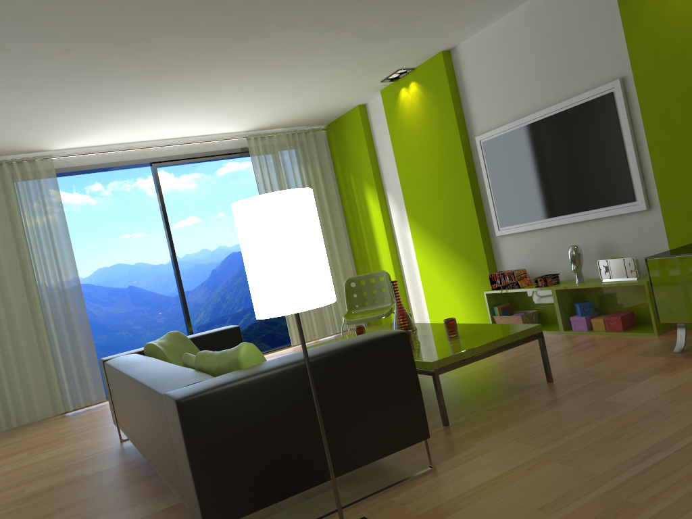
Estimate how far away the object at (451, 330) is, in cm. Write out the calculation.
Opposite edges: (449, 317), (453, 339)
True span ≈ 13.5 cm
Span in pixels = √((453 - 449)² + (339 - 317)²) = 22 px
Focal length ≈ 600 px
Distance from the camera = focal length · true span / span in pixels = 600 · 13.5 / 22 = 368.2 cm
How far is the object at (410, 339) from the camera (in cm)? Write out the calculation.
Opposite edges: (408, 329), (415, 351)
True span ≈ 13.3 cm
Span in pixels = √((415 - 408)² + (351 - 329)²) = 23 px
Distance from the camera = focal length · true span / span in pixels = 600 · 13.3 / 23 = 347.0 cm
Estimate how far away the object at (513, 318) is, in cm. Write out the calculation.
Opposite edges: (493, 317), (537, 316)
True span ≈ 39.2 cm
Span in pixels = √((537 - 493)² + (317 - 316)²) = 44 px
Distance from the camera = focal length · true span / span in pixels = 600 · 39.2 / 44 = 534.5 cm
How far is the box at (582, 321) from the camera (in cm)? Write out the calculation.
Opposite edges: (569, 319), (598, 314)
True span ≈ 22.7 cm
Span in pixels = √((598 - 569)² + (319 - 314)²) = 29 px
Distance from the camera = focal length · true span / span in pixels = 600 · 22.7 / 29 = 469.7 cm
